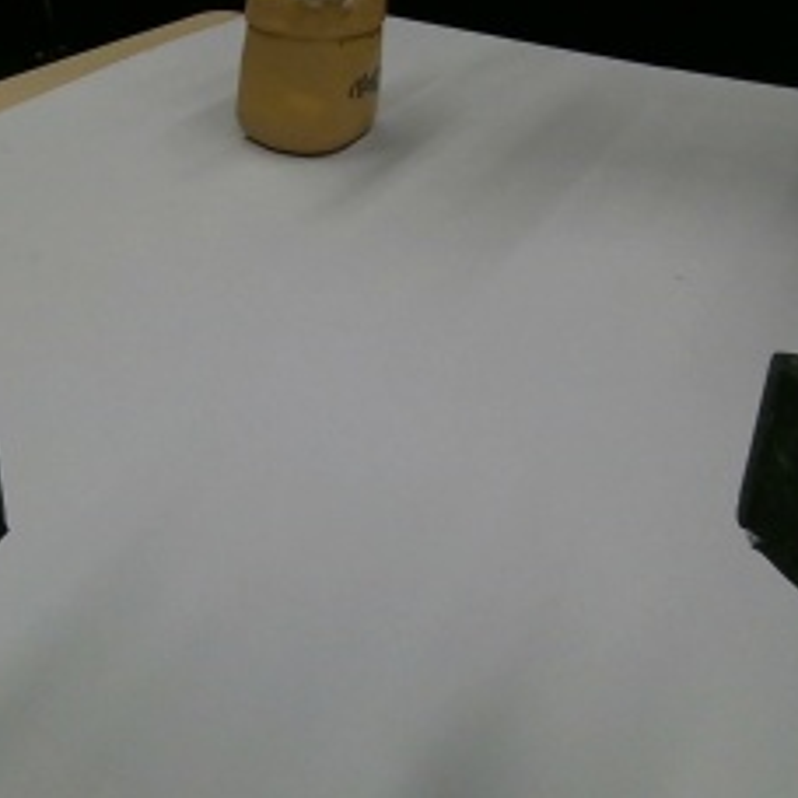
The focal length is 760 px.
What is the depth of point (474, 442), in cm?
24.2
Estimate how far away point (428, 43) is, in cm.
56.7
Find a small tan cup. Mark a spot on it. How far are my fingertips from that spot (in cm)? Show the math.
Where the fingertips would meet: at (383, 428), depth ~ 11.4 cm
Small tan cup: at (309, 54), depth ~ 37.2 cm
Forward = object depth - fingertip depth = 37.2 - 11.4 = 25.8 cm
Right of the fingertips ~ -1.4 cm
Down from the fingertips ~ -16.7 cm
Distance = sqrt(forward**2 + right**2 + down**2) = sqrt(25.8**2 + (-1.4)**2 + (-16.7)**2) = 30.8 cm
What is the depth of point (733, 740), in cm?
17.1
